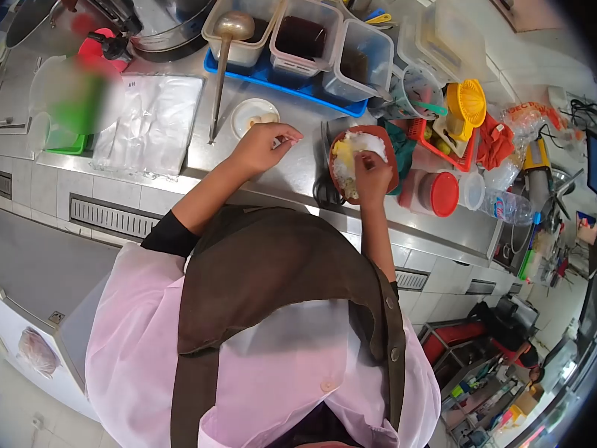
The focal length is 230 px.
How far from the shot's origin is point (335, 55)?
29.4 centimetres

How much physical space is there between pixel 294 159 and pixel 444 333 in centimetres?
247.9

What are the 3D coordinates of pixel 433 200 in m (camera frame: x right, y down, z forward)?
(0.315, -0.055, 0.469)

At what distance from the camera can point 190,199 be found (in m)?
0.315

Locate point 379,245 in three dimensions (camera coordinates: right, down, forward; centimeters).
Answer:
(14.7, 3.7, 39.7)

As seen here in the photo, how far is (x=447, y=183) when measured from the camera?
474 millimetres

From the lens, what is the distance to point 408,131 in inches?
21.30

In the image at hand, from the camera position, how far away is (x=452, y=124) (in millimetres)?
467

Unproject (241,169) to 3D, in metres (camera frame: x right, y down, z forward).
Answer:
(-0.082, -0.080, 0.322)

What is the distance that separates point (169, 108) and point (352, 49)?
44.6cm

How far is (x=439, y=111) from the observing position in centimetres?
37.3

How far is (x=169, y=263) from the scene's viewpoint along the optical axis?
25.7 cm

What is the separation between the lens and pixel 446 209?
0.485 m

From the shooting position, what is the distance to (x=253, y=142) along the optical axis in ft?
1.052

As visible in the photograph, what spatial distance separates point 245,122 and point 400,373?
499 mm

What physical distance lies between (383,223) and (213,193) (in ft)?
0.968

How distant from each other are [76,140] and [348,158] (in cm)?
65.2
